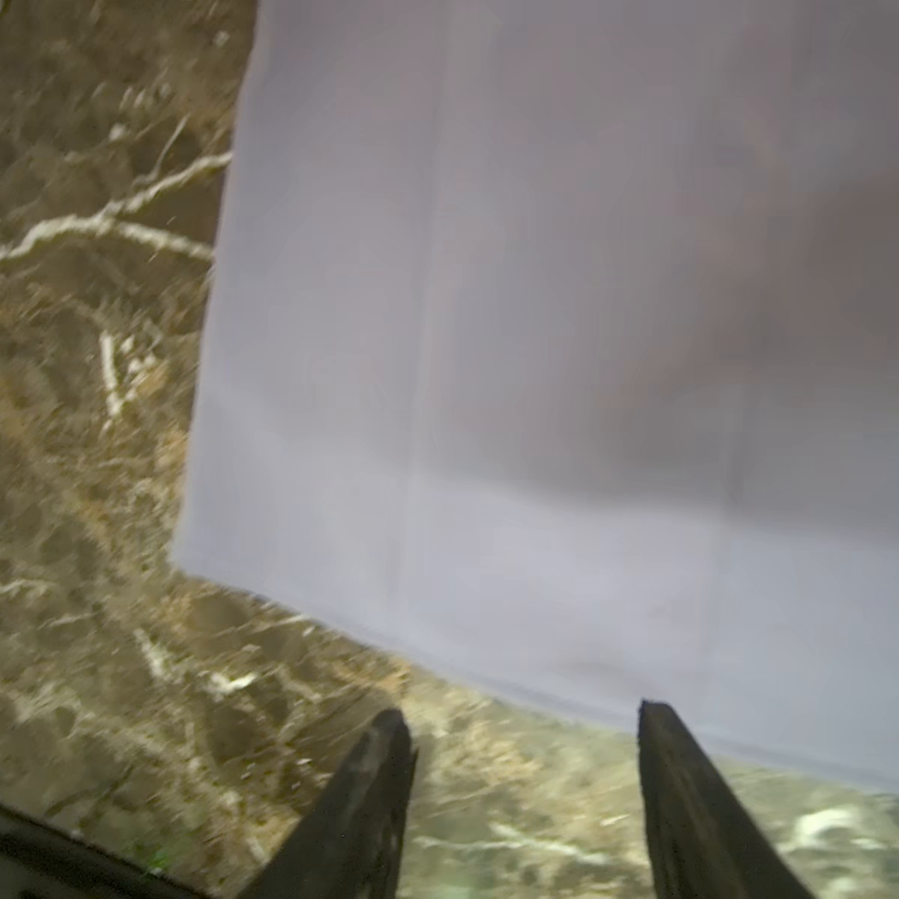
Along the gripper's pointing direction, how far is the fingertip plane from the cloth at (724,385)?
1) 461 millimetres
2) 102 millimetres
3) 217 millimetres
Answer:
2)
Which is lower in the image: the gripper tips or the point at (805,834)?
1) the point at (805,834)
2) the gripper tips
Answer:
1)
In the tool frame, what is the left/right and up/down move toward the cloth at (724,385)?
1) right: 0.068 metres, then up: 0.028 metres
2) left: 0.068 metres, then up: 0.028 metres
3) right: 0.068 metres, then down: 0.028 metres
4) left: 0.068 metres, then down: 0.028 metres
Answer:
1)
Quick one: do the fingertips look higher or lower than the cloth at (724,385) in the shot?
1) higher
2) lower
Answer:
2)
